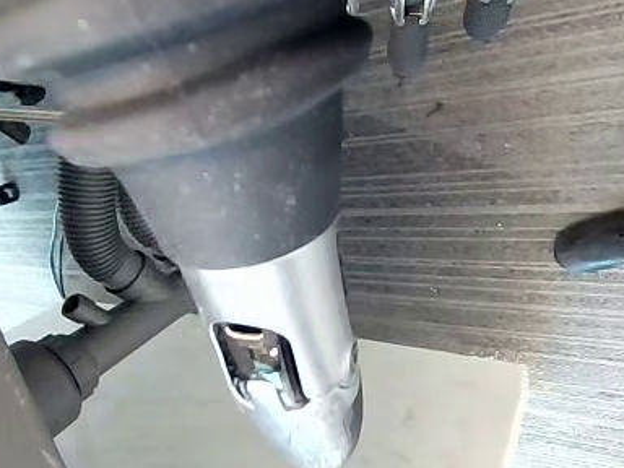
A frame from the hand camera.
Does the surface at (309, 273) fall at a range of less than 4 cm from the camera? Reply YES or NO. NO.
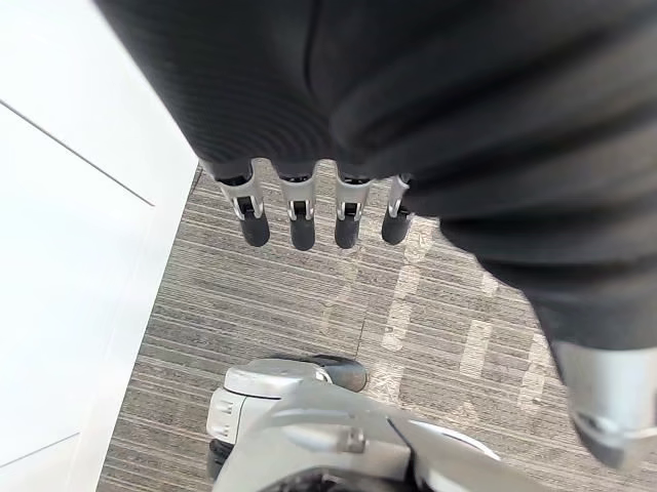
Does the surface at (60, 265) fall at a range of less than 20 cm from the camera? Reply YES or NO. NO.
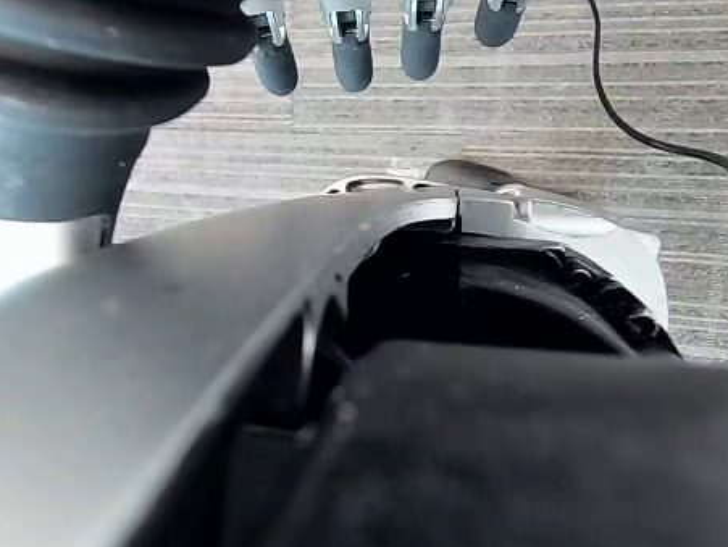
Does the surface at (231, 199) fall at a range of less than 200 cm from the camera? Reply YES or NO. YES.
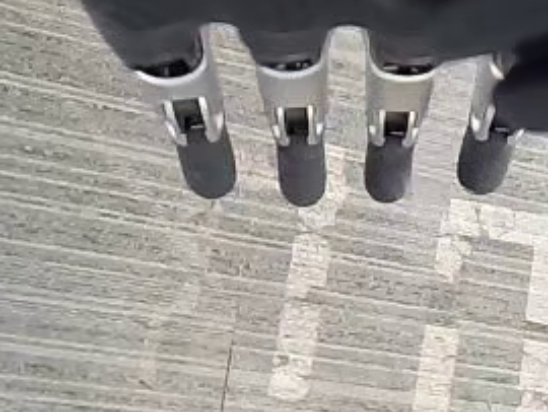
Does the surface at (175, 7) fall at a range of less than 7 cm from the camera? Reply YES or NO. NO.
